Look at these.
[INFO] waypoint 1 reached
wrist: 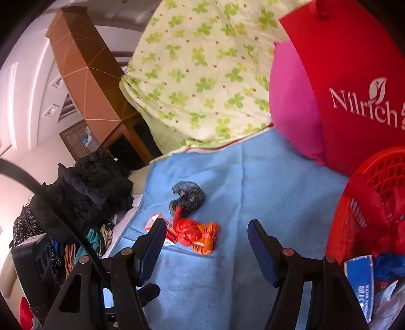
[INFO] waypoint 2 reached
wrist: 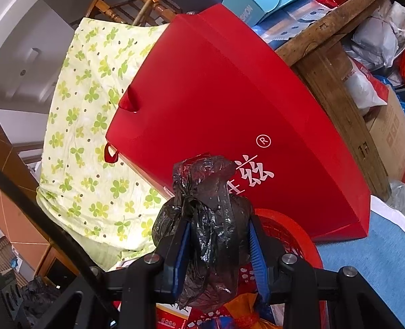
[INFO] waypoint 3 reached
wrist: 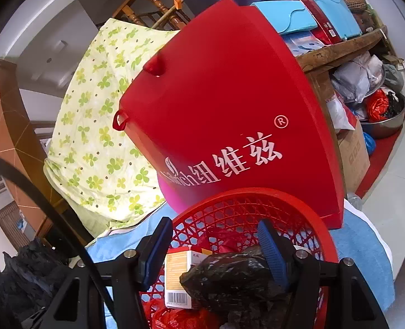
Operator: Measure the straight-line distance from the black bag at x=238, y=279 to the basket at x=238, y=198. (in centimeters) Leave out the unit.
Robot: 12.1
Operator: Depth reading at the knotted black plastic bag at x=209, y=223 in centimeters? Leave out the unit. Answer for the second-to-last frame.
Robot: 9.7
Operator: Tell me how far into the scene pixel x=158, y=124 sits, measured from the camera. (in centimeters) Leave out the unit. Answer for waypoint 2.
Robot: 20.9
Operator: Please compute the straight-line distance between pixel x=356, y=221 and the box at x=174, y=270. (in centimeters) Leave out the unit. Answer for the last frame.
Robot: 27.5
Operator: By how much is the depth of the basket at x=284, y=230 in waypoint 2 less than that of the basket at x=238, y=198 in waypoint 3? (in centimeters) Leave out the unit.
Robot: 3.9
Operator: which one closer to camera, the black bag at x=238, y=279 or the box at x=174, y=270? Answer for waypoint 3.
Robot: black bag
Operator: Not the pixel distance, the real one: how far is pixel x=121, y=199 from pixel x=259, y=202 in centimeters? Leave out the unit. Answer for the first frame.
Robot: 72.0
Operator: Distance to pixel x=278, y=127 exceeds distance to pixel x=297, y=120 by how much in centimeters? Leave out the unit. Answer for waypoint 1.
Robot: 15.4
